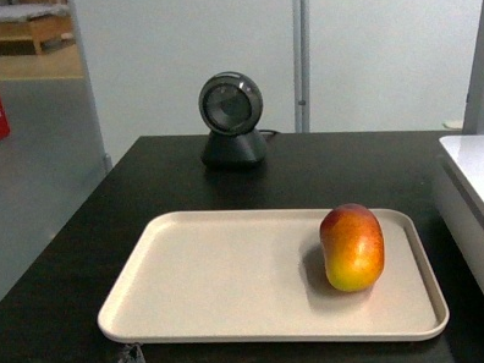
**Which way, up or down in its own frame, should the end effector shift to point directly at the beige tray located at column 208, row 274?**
down

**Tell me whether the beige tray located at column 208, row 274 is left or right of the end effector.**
left

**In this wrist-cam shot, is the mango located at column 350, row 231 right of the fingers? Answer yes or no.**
yes

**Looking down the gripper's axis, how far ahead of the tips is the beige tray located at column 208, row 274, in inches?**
about 13.0 in

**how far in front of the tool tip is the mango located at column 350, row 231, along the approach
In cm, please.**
about 31.6 cm

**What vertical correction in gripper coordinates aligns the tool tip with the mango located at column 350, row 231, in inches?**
down 6.0 in

